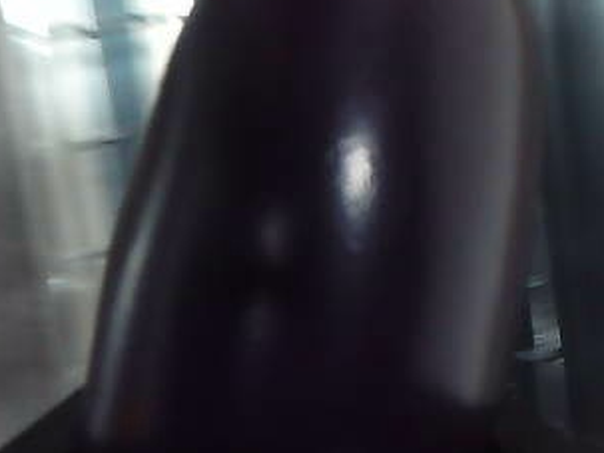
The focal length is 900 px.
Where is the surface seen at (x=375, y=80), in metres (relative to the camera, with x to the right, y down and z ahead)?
(0.007, -0.013, 0.080)

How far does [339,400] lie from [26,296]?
19.1 centimetres

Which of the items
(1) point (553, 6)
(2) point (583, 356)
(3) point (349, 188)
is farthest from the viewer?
(2) point (583, 356)

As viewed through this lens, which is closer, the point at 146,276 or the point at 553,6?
the point at 146,276

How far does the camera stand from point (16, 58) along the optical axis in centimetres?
24.7

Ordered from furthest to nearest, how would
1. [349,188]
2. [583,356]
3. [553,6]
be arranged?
1. [583,356]
2. [553,6]
3. [349,188]

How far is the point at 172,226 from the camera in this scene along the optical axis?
83mm

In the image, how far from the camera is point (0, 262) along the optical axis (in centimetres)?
24.7

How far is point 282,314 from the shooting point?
7.9 cm

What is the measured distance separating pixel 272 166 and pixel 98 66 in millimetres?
193

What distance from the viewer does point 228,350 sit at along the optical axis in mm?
80

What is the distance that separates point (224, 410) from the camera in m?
0.081

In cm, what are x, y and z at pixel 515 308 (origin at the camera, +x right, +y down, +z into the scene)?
(2.2, 0.8, 9.2)

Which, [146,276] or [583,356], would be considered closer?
[146,276]

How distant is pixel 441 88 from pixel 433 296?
0.019m

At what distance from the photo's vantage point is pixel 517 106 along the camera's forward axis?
0.293 ft

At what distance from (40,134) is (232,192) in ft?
0.615

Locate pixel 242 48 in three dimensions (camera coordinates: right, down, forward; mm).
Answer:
(-6, -16, 82)

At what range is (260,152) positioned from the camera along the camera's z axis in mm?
79

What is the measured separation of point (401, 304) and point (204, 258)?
0.018 metres

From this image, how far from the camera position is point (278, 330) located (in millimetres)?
79
